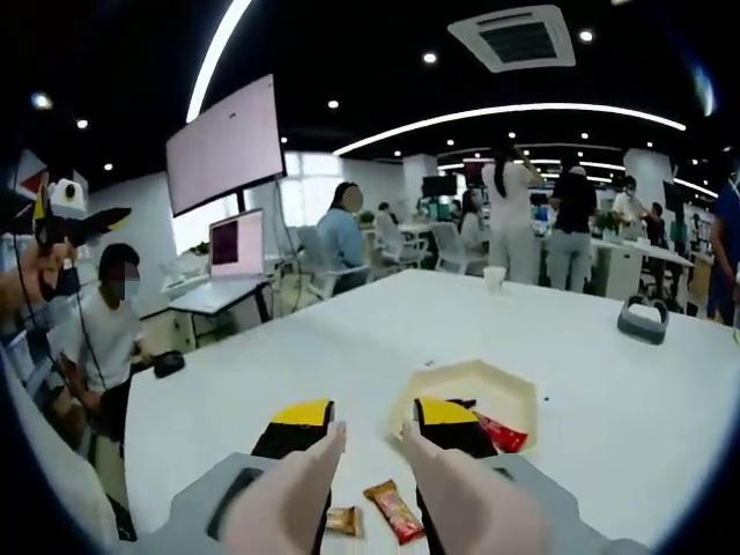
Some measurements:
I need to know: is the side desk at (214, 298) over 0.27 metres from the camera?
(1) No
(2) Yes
2

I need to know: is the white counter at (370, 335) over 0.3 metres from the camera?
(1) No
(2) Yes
2

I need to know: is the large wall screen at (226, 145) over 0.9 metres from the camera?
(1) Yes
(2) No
2

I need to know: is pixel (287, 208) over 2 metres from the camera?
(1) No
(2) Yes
2

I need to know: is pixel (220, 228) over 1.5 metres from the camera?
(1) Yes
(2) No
2

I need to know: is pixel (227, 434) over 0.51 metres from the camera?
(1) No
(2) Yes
1

